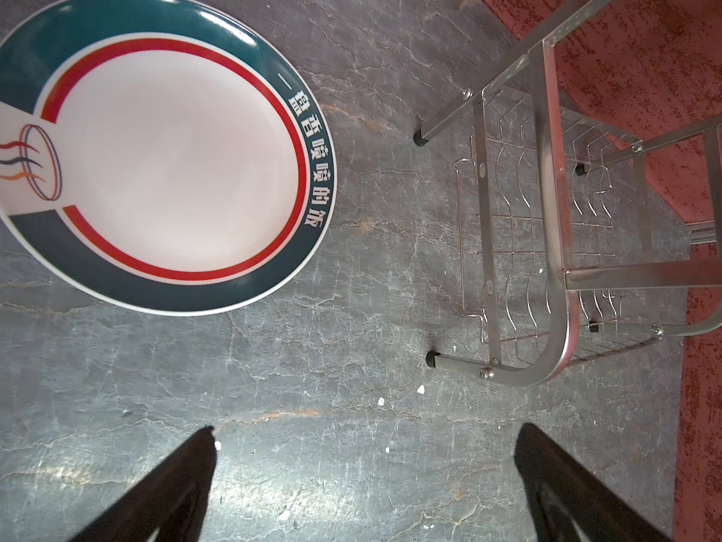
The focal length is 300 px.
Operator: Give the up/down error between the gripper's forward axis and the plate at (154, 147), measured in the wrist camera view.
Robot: up: 64 millimeters
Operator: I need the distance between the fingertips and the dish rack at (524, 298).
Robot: 374 millimeters
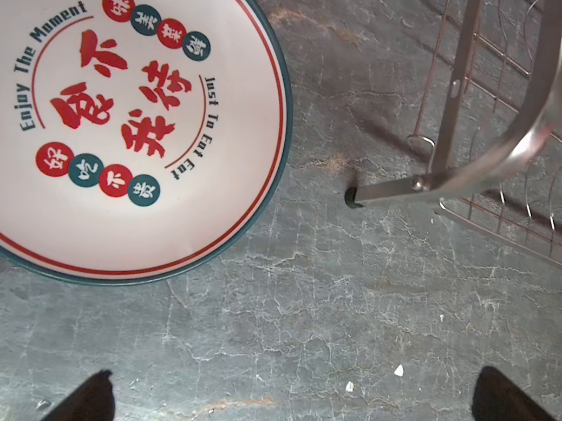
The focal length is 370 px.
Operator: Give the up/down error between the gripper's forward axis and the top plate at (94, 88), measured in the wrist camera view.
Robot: up: 38 millimeters
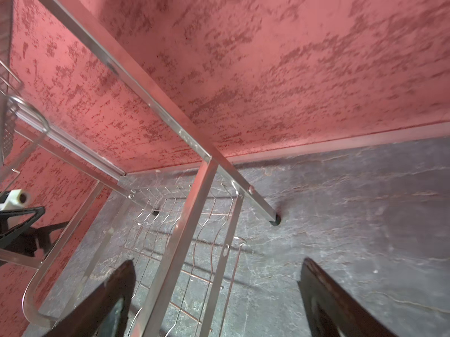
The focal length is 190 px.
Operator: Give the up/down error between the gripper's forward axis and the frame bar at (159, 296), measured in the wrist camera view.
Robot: down: 42 millimeters
